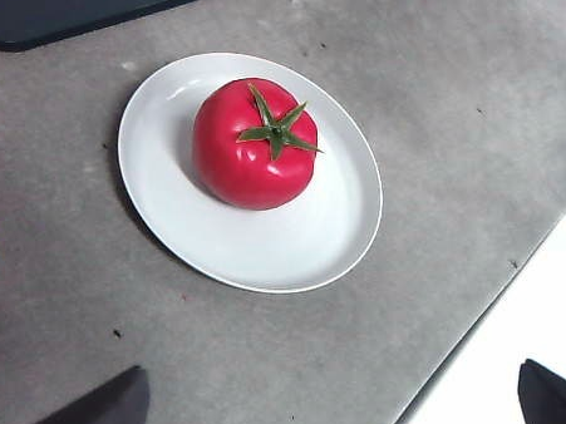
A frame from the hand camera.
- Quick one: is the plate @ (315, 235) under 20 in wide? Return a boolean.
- true
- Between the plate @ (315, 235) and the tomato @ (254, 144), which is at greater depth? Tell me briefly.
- The farther one is the plate.
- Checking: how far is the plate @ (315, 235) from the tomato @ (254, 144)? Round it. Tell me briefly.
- Close to 3 in.
